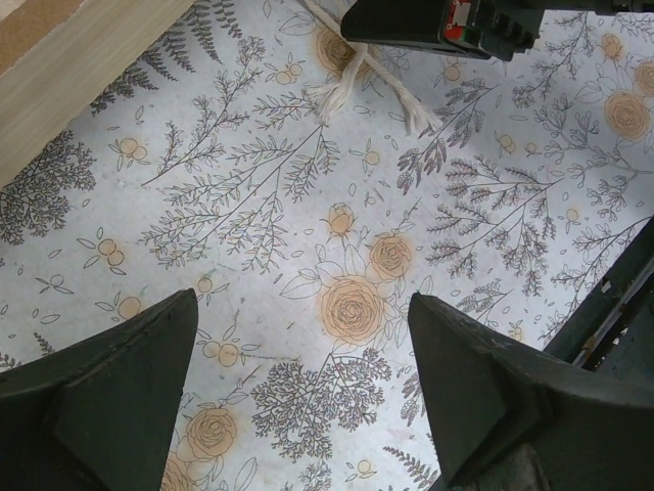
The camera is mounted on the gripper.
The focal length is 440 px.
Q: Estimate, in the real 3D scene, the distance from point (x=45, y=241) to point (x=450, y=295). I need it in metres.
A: Around 0.241m, point to point.
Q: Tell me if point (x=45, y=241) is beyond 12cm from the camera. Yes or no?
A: yes
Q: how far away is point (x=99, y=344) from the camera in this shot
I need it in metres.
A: Roughly 0.094m from the viewpoint.
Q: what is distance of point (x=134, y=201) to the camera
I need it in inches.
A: Point (x=134, y=201) sits about 9.8in away.
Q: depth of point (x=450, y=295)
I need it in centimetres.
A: I'd estimate 28.3cm.
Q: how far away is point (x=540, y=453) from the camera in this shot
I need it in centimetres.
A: I'd estimate 6.7cm.
